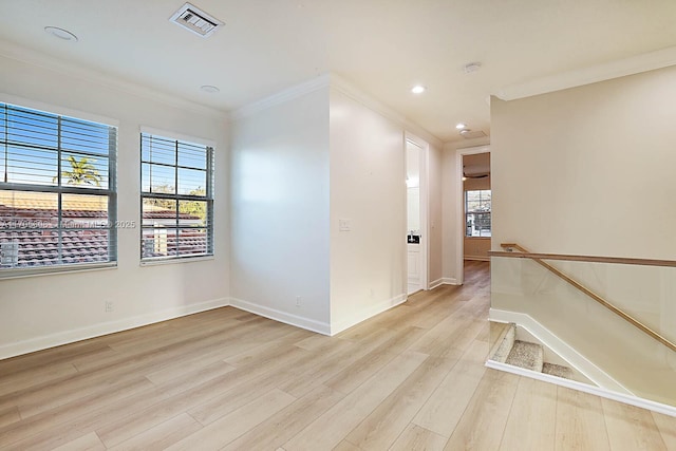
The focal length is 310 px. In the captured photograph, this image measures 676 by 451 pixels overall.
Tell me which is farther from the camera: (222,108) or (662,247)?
(222,108)

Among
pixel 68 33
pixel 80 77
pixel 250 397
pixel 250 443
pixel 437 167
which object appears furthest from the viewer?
pixel 437 167

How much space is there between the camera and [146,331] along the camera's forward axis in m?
3.56

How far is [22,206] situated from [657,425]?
17.3 ft

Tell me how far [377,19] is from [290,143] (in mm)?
1723

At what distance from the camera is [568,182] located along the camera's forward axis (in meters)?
3.47

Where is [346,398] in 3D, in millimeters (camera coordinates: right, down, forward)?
(63, 1216, 2199)

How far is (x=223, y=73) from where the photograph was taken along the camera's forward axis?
3.33 metres

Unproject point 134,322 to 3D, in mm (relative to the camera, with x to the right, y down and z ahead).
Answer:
(-2380, 1138, 3668)

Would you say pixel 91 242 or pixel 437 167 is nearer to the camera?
pixel 91 242

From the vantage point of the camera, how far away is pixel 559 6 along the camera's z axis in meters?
2.28

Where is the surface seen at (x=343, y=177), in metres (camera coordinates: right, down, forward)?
(0.07, -0.55, 3.61)

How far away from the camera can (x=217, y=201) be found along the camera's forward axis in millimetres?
4523

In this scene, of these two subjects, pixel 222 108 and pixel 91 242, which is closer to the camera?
pixel 91 242

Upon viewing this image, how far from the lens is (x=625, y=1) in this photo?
88.0 inches

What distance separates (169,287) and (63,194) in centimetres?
151

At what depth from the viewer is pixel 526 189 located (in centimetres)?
375

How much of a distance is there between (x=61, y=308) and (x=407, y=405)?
3443 millimetres

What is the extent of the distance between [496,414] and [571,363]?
155 cm

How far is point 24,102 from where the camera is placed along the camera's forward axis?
9.66 ft

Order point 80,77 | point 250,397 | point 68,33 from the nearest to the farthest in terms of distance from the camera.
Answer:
point 250,397 < point 68,33 < point 80,77

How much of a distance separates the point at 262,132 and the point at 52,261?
2653 mm

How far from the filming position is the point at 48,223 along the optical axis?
3137 millimetres
